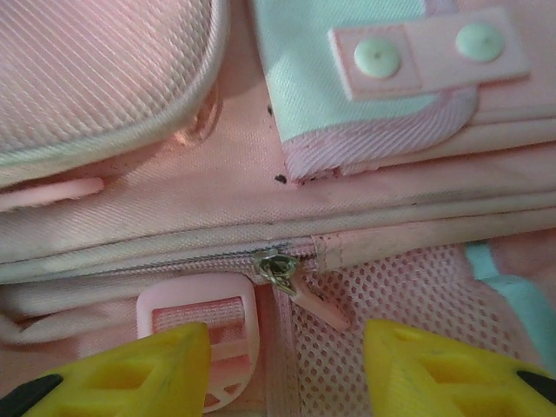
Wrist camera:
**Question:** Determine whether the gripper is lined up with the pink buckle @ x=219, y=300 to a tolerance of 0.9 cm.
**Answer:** no

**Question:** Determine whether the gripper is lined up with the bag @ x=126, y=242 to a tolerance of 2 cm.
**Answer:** no

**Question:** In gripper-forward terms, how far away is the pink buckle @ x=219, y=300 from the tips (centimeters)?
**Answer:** 1.0 cm

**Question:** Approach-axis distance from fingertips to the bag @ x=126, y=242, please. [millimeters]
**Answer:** 15 mm

